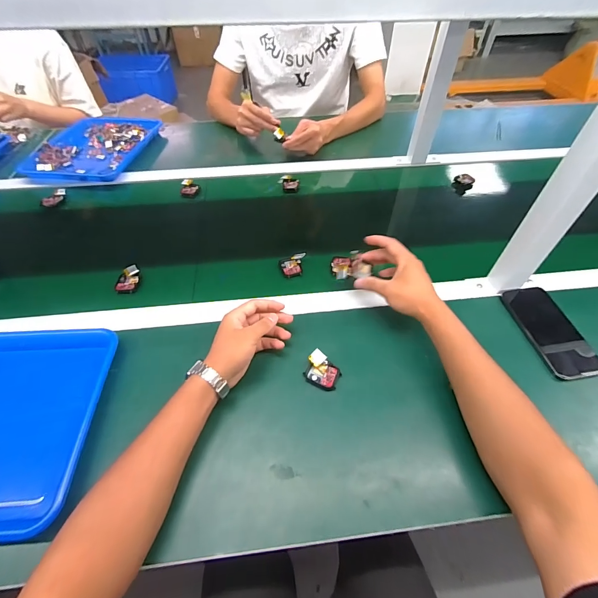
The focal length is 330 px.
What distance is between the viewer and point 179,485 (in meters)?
0.367

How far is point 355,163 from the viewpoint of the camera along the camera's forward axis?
0.857 meters

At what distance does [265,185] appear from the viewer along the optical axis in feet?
2.921

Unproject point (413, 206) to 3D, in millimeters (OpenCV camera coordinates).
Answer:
(310, -251, 876)

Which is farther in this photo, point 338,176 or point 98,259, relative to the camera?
point 338,176

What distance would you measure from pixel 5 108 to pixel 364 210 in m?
1.051

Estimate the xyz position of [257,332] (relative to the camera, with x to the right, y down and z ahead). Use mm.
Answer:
(-53, 43, 420)

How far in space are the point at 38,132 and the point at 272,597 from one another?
3.945 ft

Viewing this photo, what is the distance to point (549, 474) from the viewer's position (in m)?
0.311

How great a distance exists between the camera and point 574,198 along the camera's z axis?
40.3 centimetres

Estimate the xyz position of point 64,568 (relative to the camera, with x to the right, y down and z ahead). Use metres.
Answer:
(-0.192, 0.221, 0.270)

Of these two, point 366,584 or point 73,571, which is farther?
point 366,584

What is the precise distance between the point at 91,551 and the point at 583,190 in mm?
640

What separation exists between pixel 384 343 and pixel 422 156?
54.3cm

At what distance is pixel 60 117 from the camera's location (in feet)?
3.091

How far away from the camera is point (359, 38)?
861 mm

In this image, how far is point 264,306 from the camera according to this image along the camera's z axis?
0.462m

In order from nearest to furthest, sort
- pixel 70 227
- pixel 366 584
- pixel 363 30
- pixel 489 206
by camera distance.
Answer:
pixel 366 584 < pixel 489 206 < pixel 363 30 < pixel 70 227

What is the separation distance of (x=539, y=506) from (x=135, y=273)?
0.623 meters

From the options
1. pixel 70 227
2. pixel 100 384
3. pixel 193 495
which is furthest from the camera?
pixel 70 227

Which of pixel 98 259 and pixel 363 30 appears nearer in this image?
pixel 363 30

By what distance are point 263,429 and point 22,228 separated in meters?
0.954

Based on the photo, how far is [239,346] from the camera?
0.411 m
